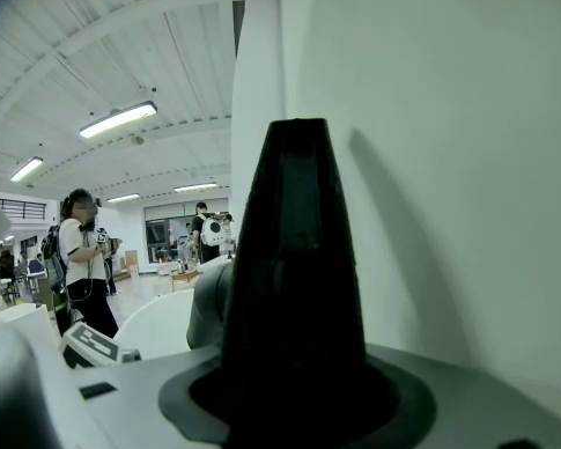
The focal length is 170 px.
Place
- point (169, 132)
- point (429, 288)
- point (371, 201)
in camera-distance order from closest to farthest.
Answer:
1. point (429, 288)
2. point (371, 201)
3. point (169, 132)

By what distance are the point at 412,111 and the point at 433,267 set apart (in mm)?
116

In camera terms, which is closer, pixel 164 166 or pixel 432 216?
pixel 432 216

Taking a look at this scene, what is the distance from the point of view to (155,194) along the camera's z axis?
5018mm

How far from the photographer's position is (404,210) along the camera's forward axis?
12.2cm

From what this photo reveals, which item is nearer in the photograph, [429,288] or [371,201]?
[429,288]

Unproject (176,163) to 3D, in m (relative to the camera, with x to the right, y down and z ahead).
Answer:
(-2.516, -1.514, 3.934)

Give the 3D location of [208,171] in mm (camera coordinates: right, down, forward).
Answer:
(-1882, -1404, 4467)

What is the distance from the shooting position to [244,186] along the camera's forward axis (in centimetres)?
53.4

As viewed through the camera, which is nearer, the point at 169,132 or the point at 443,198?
the point at 443,198

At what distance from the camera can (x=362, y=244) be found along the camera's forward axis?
7.60 inches

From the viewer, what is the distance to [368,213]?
17.7cm

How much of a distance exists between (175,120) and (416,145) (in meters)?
3.323

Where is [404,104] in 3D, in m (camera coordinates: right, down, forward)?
(0.093, -0.098, 0.106)

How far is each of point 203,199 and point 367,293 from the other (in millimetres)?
5544

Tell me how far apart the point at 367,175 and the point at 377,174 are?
1.9cm

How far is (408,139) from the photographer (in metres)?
0.109

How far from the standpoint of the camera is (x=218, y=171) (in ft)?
14.791

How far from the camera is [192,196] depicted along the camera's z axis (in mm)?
5124

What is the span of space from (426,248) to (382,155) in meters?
0.094

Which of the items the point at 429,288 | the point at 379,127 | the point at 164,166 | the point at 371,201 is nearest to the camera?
the point at 429,288

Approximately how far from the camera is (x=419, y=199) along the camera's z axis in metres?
0.105

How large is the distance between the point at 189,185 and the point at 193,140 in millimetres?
1854
